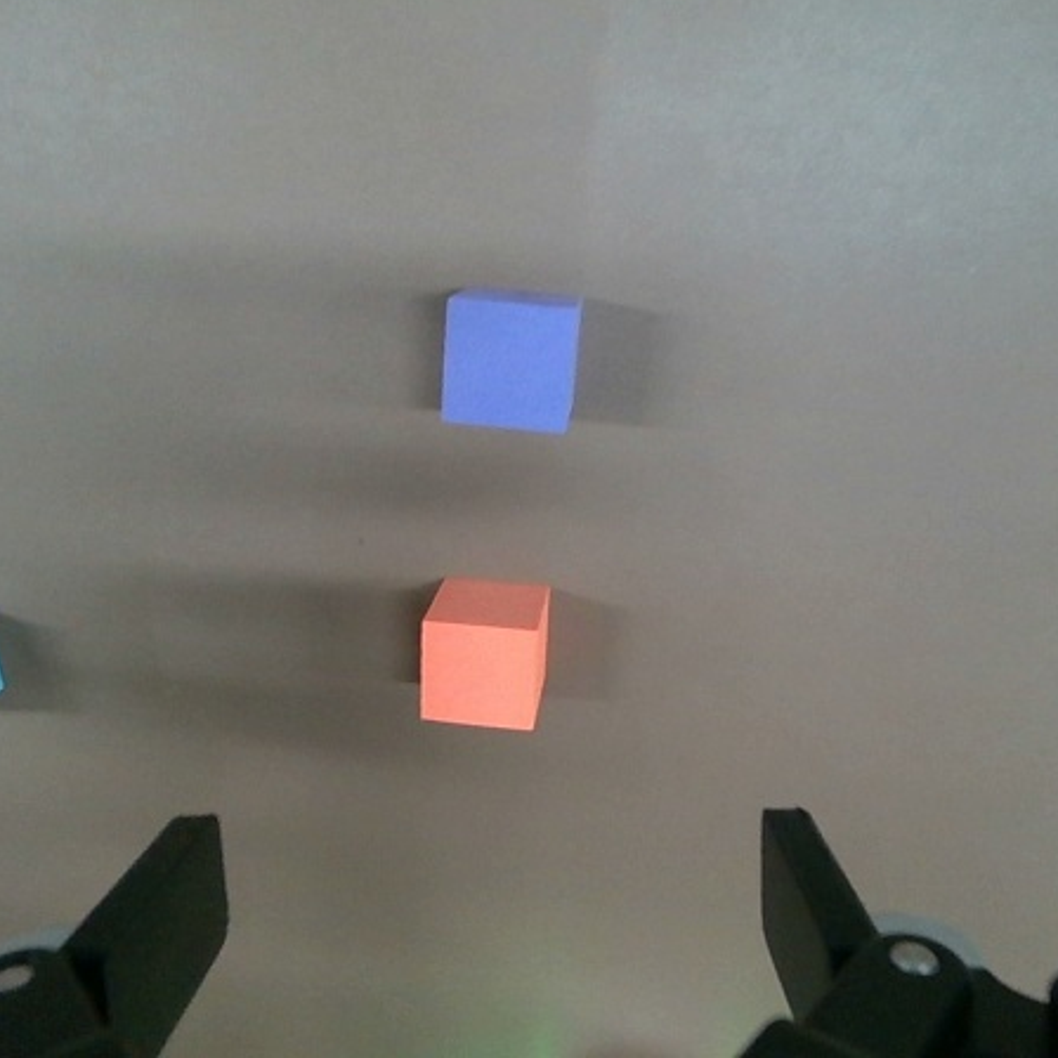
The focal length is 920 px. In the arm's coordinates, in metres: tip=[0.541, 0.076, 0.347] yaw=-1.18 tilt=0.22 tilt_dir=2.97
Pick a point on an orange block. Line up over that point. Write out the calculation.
Orange block: at (485, 655)
Going straight down, the gripper lands at: (604, 413)
Error right in the picture ≈ -0.058 m
Error up in the picture ≈ -0.118 m
Picture right, in the arm's axes = (cos(yaw), sin(yaw)) = (cos(-1.18), sin(-1.18)) = (0.381, -0.925)
Picture up, in the arm's axes = (-sin(yaw), cos(yaw)) = (0.925, 0.381)
Move = error right · picture right + error up · picture up = -0.058 · (0.381, -0.925) + (-0.118) · (0.925, 0.381) = (-0.131, 0.009) m
Target = tip + move = (0.541, 0.076) + (-0.131, 0.009) = (0.410, 0.085) m
Distance to move = √((-0.131)² + 0.009²) = 0.131 m
Already lined up (within 0.02 m)? 0.131 ≥ 0.02, so no
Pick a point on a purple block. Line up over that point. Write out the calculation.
Purple block: at (513, 362)
Going straight down, the gripper lands at: (604, 413)
Error right in the picture ≈ -0.039 m
Error up in the picture ≈ 0.038 m
Picture right, in the arm's axes = (cos(yaw), sin(yaw)) = (cos(-1.18), sin(-1.18)) = (0.381, -0.925)
Picture up, in the arm's axes = (-sin(yaw), cos(yaw)) = (0.925, 0.381)
Move = error right · picture right + error up · picture up = -0.039 · (0.381, -0.925) + 0.038 · (0.925, 0.381) = (0.020, 0.051) m
Target = tip + move = (0.541, 0.076) + (0.020, 0.051) = (0.561, 0.127) m
Distance to move = √(0.020² + 0.051²) = 0.055 m
Already lined up (within 0.02 m)? 0.055 ≥ 0.02, so no
